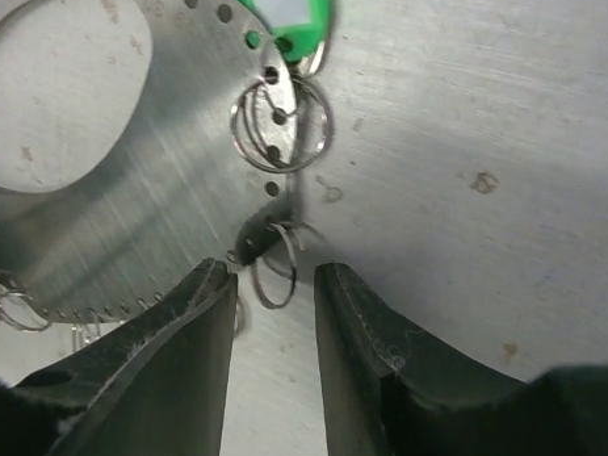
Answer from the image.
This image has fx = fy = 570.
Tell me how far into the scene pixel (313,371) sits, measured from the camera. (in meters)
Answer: 0.172 m
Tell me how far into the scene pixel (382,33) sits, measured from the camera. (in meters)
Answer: 0.119 m
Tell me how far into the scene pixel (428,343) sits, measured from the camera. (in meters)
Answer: 0.090 m
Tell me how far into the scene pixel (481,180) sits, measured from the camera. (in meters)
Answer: 0.123 m
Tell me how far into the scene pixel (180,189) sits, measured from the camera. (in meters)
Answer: 0.165 m
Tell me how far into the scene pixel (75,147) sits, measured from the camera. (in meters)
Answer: 0.180 m
